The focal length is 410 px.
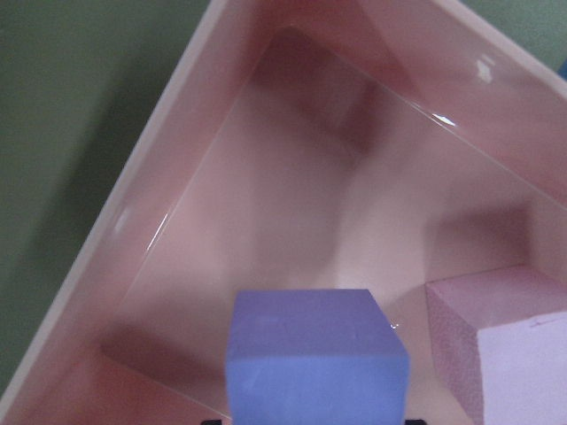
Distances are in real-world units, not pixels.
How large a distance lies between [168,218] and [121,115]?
6.2 centimetres

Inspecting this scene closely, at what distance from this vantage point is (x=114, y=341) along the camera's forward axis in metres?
0.253

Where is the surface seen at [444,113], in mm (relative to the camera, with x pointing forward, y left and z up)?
(219, -85, 54)

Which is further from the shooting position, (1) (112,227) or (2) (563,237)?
(2) (563,237)

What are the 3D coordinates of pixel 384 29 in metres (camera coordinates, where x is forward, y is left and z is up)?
(0.158, -0.039, 0.071)

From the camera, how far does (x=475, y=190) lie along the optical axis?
0.238 metres

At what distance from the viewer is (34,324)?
250 millimetres

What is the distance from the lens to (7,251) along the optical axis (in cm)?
24.0

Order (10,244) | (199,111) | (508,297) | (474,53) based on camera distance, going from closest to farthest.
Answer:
(474,53) → (199,111) → (508,297) → (10,244)

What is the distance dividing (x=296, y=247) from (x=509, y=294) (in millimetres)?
117

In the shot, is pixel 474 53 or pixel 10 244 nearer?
pixel 474 53

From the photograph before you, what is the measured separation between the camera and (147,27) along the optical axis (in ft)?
0.705

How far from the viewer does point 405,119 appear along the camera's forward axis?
228 mm

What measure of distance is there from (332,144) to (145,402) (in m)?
0.186

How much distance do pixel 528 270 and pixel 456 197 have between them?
0.061m

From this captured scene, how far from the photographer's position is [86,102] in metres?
0.223

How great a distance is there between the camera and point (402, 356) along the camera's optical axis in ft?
0.407

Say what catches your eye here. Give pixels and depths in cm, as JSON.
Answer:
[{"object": "pink block", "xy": [504, 345], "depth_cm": 19.1}]
